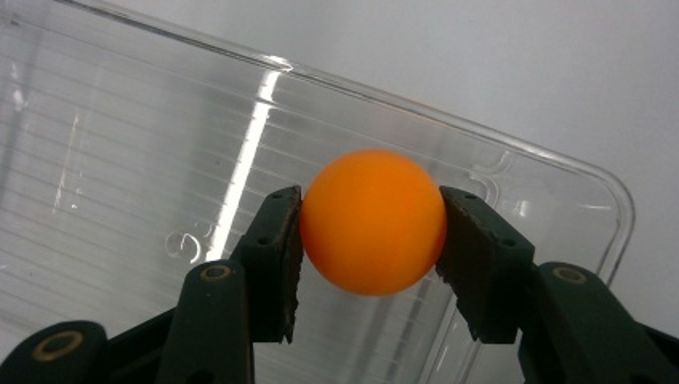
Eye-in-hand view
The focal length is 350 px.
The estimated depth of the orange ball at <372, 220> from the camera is three inches.
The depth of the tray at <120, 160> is seven inches.
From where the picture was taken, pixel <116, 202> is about seven inches away.
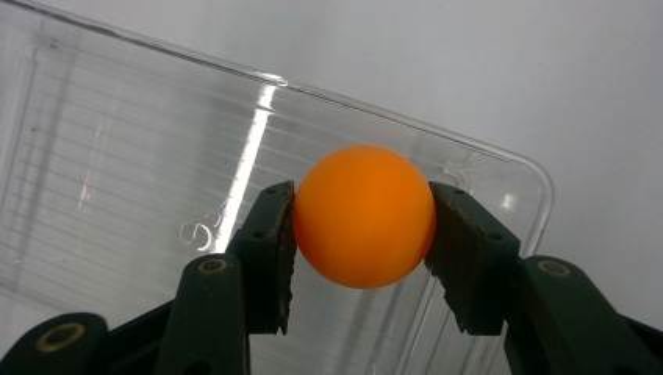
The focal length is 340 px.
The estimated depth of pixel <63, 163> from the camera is eight inches.
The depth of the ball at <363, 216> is three inches.
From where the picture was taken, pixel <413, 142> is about seven inches away.
